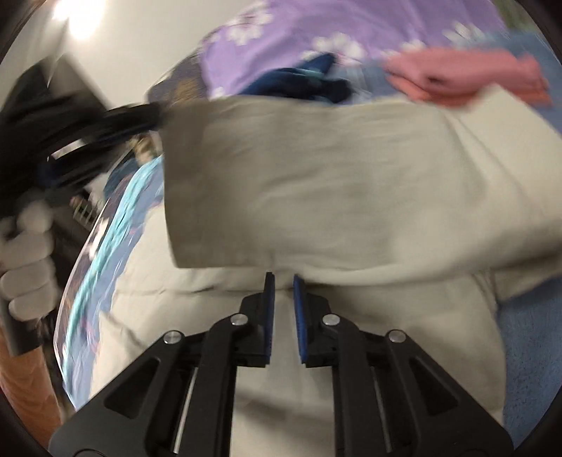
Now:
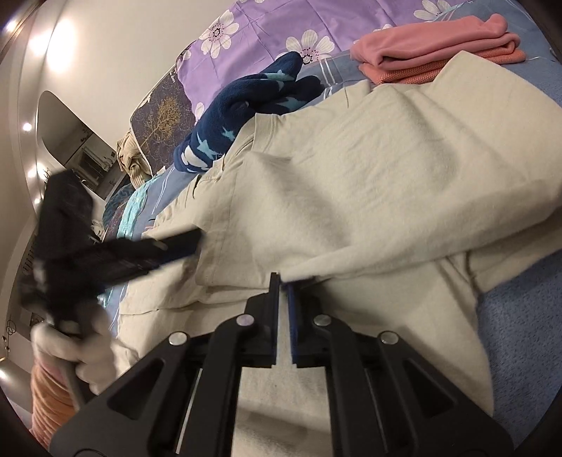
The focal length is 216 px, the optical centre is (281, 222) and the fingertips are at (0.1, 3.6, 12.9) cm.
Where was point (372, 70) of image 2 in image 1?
[409, 86]
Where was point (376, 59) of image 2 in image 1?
[418, 78]
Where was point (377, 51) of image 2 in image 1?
[419, 70]
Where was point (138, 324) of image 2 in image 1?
[137, 304]
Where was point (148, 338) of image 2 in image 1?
[149, 318]
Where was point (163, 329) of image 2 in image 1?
[170, 311]
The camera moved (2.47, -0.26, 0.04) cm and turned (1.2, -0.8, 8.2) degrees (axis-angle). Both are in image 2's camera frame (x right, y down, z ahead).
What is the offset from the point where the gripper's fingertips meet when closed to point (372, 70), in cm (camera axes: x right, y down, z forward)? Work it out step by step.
In image 1: (409, 86)
Lens distortion: too large to triangulate
Estimated depth ≈ 16.2 cm
Right of the camera ≈ 9.1 cm
Down from the camera ≈ -15.1 cm
From the fingertips = (right, down, depth) − fingertips = (9.1, -15.1, 16.2) − (0.1, 3.6, 12.9) = (9.0, -18.7, 3.3) cm
Would the fingertips close on that exact spot? no
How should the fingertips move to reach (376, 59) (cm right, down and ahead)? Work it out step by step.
In image 1: (418, 78)
Lens distortion: too large to triangulate
Estimated depth ≈ 12.9 cm
Right of the camera ≈ 7.9 cm
Down from the camera ≈ -13.6 cm
From the fingertips = (right, down, depth) − fingertips = (7.9, -13.6, 12.9) − (0.1, 3.6, 12.9) = (7.8, -17.2, 0.0) cm
Would the fingertips close on that exact spot? no
